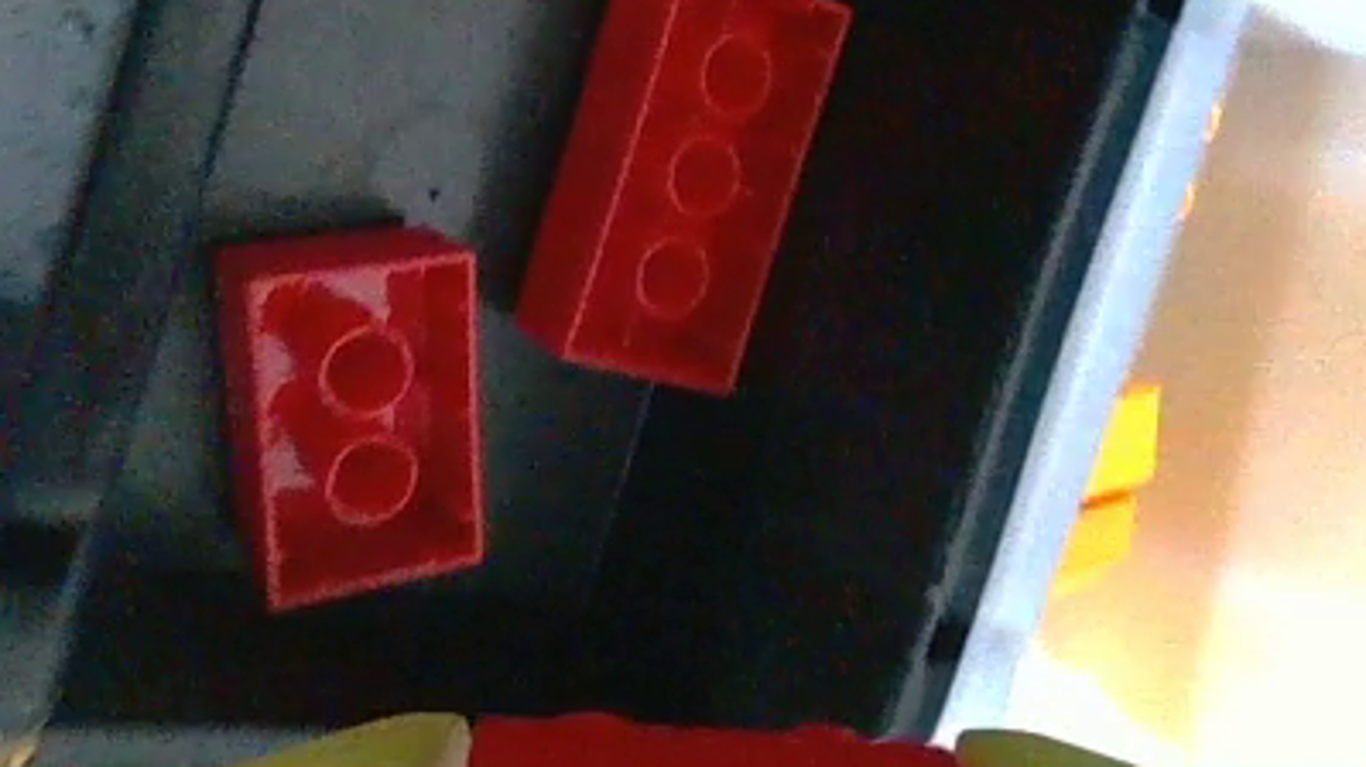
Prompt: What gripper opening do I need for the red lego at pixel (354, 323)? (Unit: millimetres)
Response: 34mm

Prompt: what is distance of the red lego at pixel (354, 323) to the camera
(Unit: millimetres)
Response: 183mm

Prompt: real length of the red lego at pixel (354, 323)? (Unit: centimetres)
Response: 5.1cm

